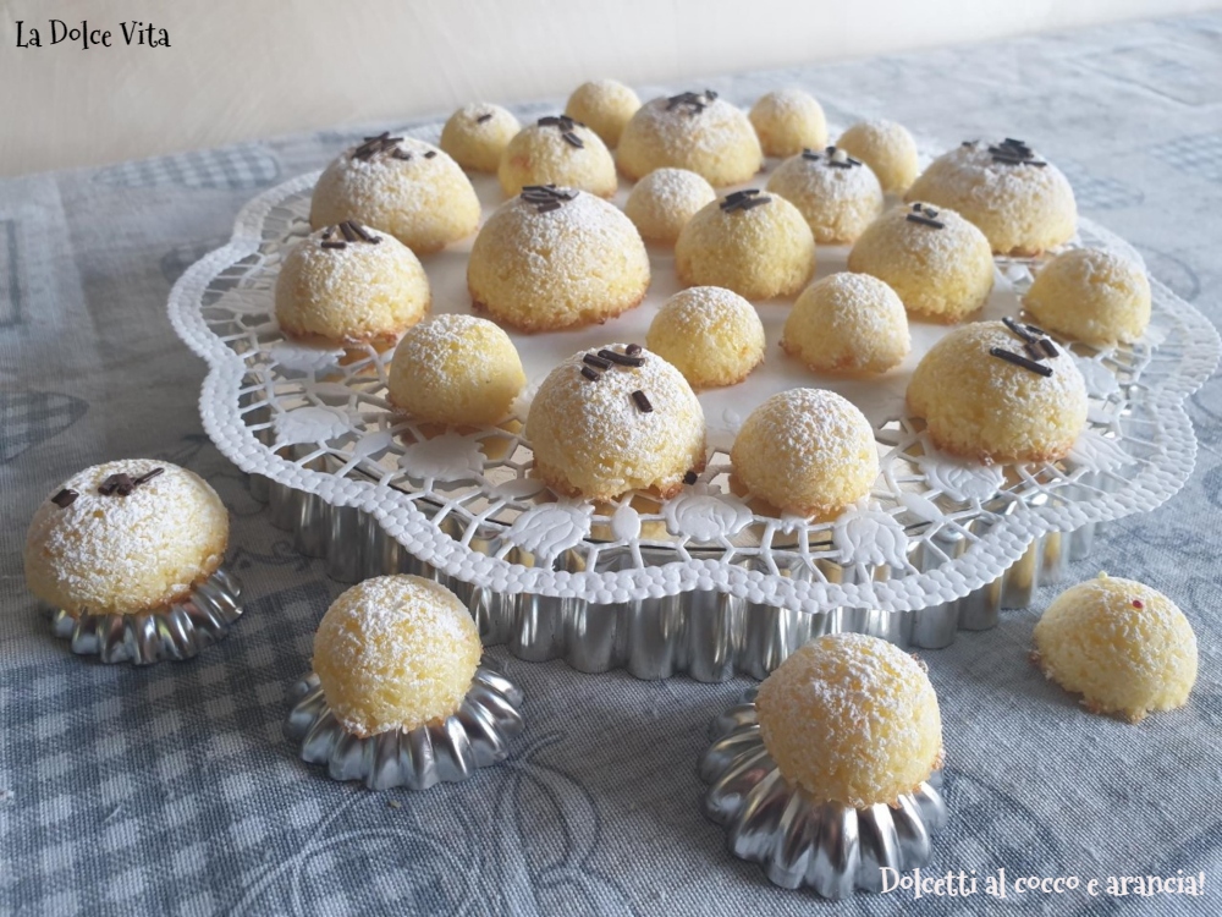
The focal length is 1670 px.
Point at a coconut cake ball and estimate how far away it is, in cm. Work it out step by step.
Position in the image: (125, 539)
Endpoints: (27, 564), (227, 512)
Size in pixels = sqrt((227 - 27)^2 + (564 - 512)^2) = 207 px
Real size ≈ 5.0 cm
Distance from the camera = focal length * real size / size in pixels = 1670 * 5.0 / 207 = 40.3 cm
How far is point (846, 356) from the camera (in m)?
0.458
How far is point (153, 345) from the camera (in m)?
0.544
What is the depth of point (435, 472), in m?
0.420
